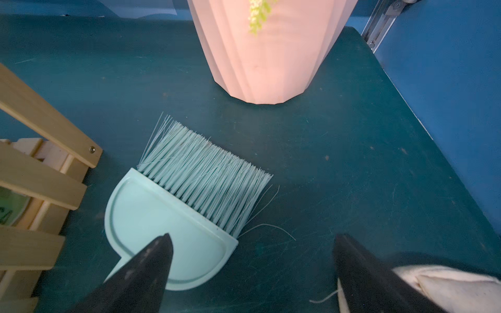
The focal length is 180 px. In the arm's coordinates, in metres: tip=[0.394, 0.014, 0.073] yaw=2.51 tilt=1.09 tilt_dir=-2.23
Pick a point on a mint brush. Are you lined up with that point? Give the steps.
Mint brush: at (173, 216)
Where the gripper would land if lowered vertically: (247, 259)
Offset right in the picture ~ -0.065 m
Offset up in the picture ~ 0.028 m
Picture right, in the arm's axes = (cos(yaw), sin(yaw)) = (cos(2.51), sin(2.51)) = (-0.807, 0.590)
Picture up, in the arm's axes = (-sin(yaw), cos(yaw)) = (-0.590, -0.807)
Move = offset right * picture right + offset up * picture up = -0.065 * (-0.807, 0.590) + 0.028 * (-0.590, -0.807) = (0.036, -0.061) m
Target = tip + move = (0.394, 0.014) + (0.036, -0.061) = (0.430, -0.047) m
Length of the move = sqrt(0.036**2 + (-0.061)**2) = 0.071 m
Lined up (within 0.02 m)? 0.071 >= 0.02, so no
